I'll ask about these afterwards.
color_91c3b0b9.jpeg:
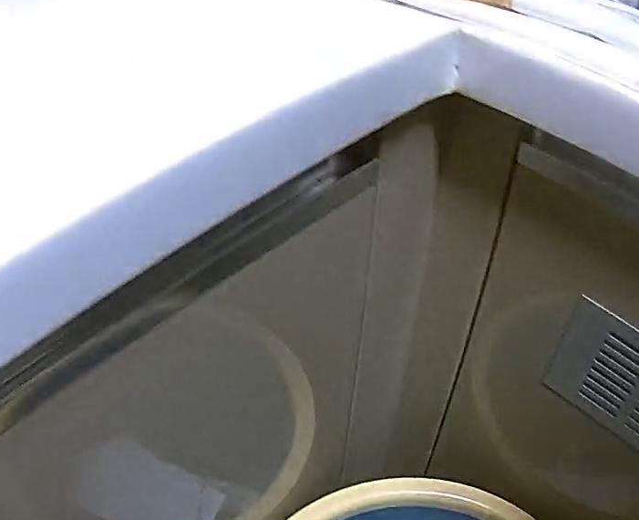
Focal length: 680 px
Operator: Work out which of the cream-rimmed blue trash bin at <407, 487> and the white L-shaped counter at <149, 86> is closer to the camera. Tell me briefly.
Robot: The white L-shaped counter, it seems.
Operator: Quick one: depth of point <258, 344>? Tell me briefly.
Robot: It's roughly 35.0 centimetres from the lens.
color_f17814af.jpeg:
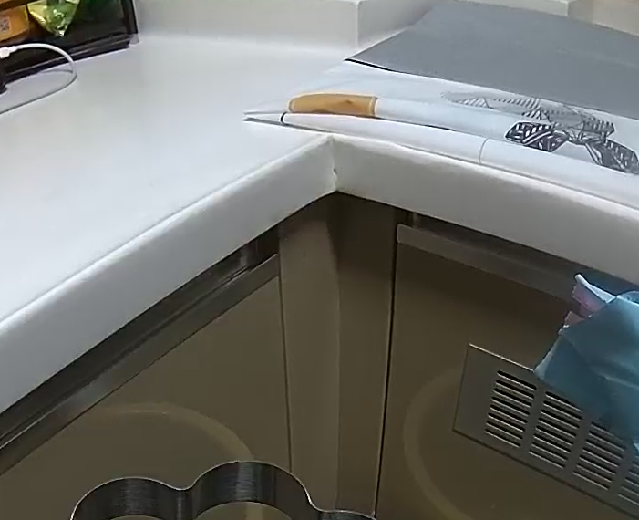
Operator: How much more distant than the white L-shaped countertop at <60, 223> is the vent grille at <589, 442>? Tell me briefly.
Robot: The vent grille at <589, 442> is farther by 8.9 centimetres.
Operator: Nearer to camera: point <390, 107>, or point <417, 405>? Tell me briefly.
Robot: Point <390, 107>, by the look of it.
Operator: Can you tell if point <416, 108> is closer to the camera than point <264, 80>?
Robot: Yes.
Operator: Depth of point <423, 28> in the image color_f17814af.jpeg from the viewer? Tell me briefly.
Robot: 68.0 centimetres from the camera.
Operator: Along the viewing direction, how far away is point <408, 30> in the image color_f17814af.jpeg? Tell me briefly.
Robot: Point <408, 30> in the image color_f17814af.jpeg sits about 67.8 centimetres away.
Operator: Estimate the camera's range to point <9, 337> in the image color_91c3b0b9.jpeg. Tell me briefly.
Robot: Estimated at 20.4 centimetres.
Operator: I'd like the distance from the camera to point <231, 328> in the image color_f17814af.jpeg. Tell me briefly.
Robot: Roughly 42.9 centimetres.
